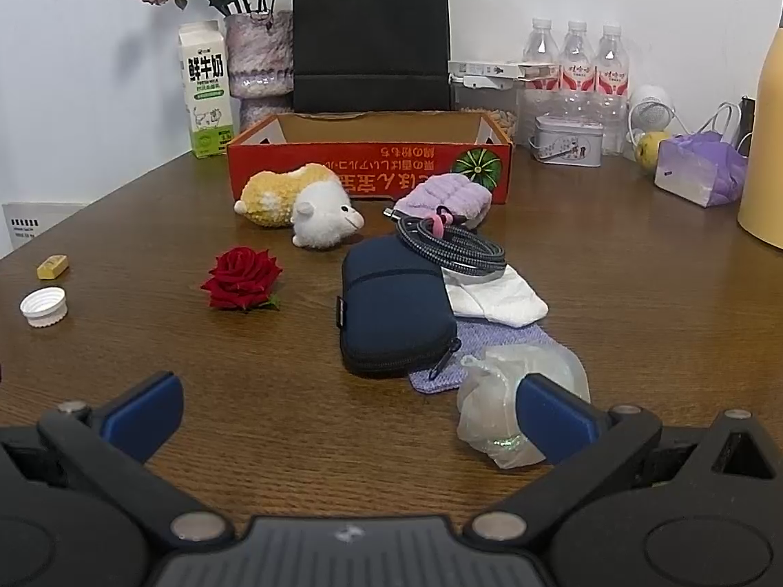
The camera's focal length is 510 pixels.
Suppose something hits the purple pouch located at x=700, y=167 on the side next to the lilac cloth pouch located at x=454, y=192. Does the purple pouch located at x=700, y=167 move right or left in the image?
Answer:
Right
When a scanner sweeps this picture from top to bottom, does it reach the purple pouch located at x=700, y=167 earlier than the red rose located at x=244, y=276?
Answer:
Yes
If the image is rotated 180 degrees, which side of the purple pouch located at x=700, y=167 does the lilac cloth pouch located at x=454, y=192 end up on: left or right?
Answer:
Right
